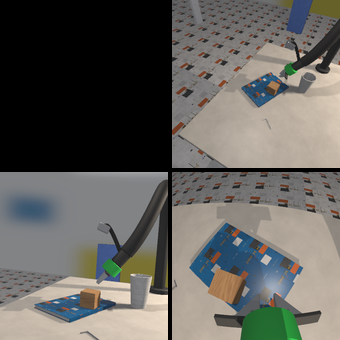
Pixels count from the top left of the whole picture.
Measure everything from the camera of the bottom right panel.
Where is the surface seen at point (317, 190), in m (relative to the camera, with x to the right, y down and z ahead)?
(0.950, -1.025, 1.426)

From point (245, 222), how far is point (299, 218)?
5.82 inches

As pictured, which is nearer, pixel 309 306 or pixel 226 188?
pixel 309 306

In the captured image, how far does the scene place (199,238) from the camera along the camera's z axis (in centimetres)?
29.5

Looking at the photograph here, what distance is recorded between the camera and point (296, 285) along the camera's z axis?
0.227 meters

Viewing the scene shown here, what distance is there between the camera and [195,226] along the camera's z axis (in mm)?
314

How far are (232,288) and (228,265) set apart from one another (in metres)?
0.075

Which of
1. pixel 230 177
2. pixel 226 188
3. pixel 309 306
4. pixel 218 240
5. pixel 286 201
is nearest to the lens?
pixel 309 306

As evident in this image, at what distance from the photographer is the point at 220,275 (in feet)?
0.625

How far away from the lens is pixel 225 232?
27.9cm

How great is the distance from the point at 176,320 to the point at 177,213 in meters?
0.372

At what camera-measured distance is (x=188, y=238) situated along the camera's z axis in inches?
11.80

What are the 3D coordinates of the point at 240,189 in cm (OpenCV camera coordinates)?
(-24.2, -100.4, 153.8)

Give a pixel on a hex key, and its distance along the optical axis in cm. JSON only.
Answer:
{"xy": [172, 289], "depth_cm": 24.5}

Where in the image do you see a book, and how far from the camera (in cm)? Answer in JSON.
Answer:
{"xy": [247, 264], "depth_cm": 24.3}

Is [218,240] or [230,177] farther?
[230,177]

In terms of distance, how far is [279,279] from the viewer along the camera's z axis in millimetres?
226

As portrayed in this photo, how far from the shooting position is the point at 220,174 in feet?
5.943

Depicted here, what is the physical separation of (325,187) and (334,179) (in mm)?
542

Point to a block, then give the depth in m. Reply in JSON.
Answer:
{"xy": [227, 286], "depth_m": 0.182}
